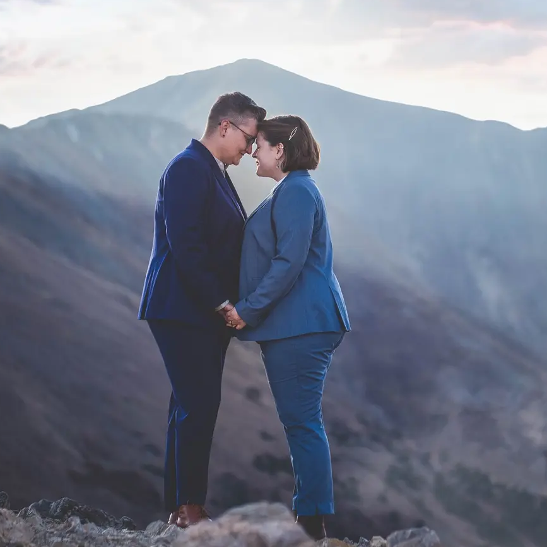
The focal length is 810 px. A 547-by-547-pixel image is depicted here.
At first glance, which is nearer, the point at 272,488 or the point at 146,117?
the point at 272,488

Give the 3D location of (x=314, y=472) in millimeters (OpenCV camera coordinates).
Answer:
(150, 725, 2966)

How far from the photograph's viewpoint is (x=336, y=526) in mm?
13343

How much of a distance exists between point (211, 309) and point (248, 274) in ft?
0.71

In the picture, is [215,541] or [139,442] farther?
[139,442]

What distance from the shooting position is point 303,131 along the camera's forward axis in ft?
10.1

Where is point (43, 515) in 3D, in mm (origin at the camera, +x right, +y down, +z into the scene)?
(-1222, 1285, 4346)

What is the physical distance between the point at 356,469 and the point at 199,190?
12450mm

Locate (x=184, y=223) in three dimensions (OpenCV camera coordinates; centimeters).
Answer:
(-34, -19, 308)

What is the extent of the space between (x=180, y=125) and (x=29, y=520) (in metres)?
13.4

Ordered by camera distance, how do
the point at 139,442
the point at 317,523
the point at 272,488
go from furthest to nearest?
the point at 272,488 > the point at 139,442 > the point at 317,523

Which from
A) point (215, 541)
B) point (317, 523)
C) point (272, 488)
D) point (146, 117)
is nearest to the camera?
point (215, 541)

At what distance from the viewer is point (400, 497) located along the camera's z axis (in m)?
15.5

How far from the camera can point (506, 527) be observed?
16735 millimetres

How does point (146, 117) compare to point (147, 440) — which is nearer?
point (147, 440)

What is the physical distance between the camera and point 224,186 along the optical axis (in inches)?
130

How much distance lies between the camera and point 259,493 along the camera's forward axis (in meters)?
12.2

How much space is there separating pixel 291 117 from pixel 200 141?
0.44m

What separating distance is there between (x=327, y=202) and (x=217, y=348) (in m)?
13.7

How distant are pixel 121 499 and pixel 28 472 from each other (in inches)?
54.1

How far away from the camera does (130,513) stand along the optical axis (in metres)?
10.1

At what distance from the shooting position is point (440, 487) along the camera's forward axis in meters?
16.4

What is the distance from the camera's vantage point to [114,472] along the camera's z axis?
10.0m
